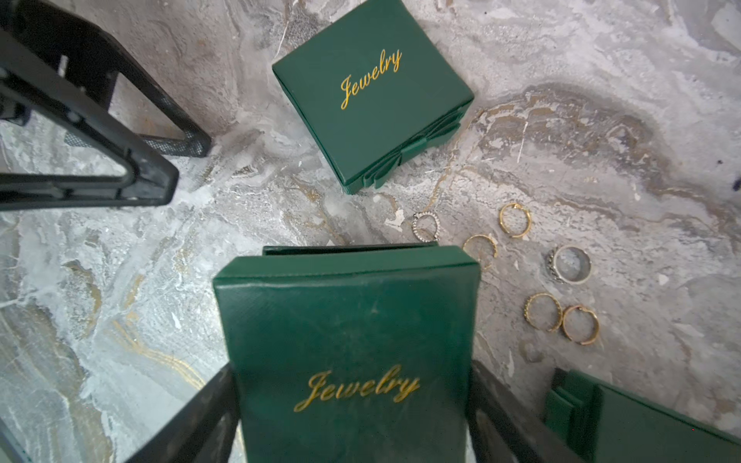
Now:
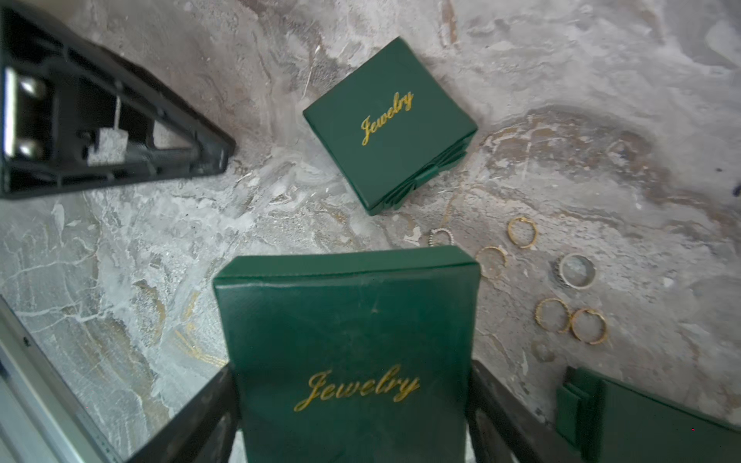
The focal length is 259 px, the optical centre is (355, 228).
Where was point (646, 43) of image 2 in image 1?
[653, 22]
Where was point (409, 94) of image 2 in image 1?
[397, 52]
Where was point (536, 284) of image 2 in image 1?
[527, 277]
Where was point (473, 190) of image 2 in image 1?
[463, 171]
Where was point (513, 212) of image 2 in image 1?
[505, 198]
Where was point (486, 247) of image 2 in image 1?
[475, 235]
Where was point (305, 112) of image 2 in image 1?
[274, 67]
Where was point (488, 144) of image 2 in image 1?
[481, 121]
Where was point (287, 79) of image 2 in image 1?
[259, 33]
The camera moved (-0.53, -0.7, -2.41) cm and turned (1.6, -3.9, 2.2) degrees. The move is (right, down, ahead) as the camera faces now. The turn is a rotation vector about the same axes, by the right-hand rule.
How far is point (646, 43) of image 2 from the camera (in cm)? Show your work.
Same point in image 1: (653, 22)
Lens distortion: small, but non-square pixels can throw off triangulation
Estimated depth: about 18.7 cm
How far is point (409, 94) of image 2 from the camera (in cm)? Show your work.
Same point in image 1: (397, 52)
Lens distortion: small, but non-square pixels can throw off triangulation
Estimated depth: about 17.3 cm
